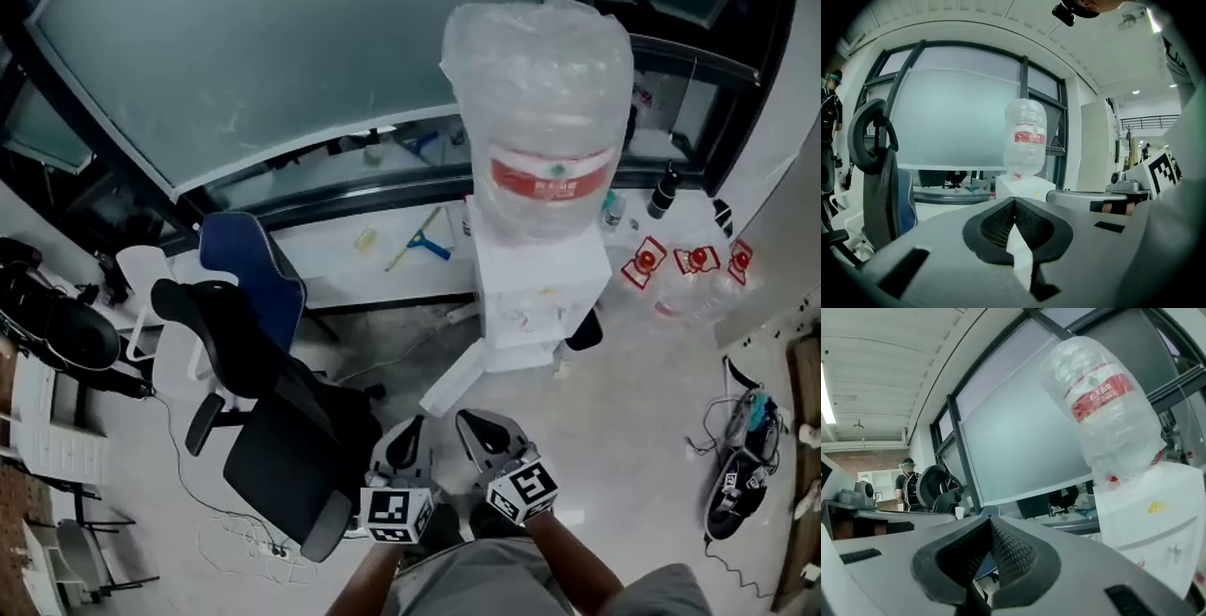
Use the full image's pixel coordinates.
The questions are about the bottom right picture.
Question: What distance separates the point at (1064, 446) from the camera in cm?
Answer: 98.5 cm.

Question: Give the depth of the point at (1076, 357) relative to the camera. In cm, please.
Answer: 28.1 cm.

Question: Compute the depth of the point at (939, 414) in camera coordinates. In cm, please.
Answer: 204.9 cm.

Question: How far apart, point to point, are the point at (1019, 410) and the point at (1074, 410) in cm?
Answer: 88.5 cm.

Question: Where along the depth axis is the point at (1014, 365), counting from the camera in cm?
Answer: 111.7 cm.

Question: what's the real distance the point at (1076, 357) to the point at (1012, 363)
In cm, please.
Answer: 114.8 cm.

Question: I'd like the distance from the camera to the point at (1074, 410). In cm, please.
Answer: 35.2 cm.

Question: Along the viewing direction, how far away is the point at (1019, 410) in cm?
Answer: 115.8 cm.

